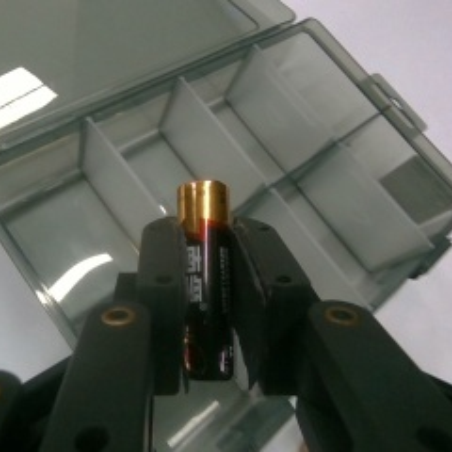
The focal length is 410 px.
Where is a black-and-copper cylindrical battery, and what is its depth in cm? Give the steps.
Location: (202, 196)
Edges: (202, 181), (210, 379)
Size in pixels = √((210 - 202)² + (379 - 181)²) = 198 px
Real size ≈ 4.3 cm
Depth = focal length · real size / size in pixels = 410 · 4.3 / 198 = 8.9 cm
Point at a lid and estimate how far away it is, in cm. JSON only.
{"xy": [6, 64], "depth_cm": 20.8}
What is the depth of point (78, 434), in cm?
4.9
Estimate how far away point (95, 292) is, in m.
0.176
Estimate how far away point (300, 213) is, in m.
0.220
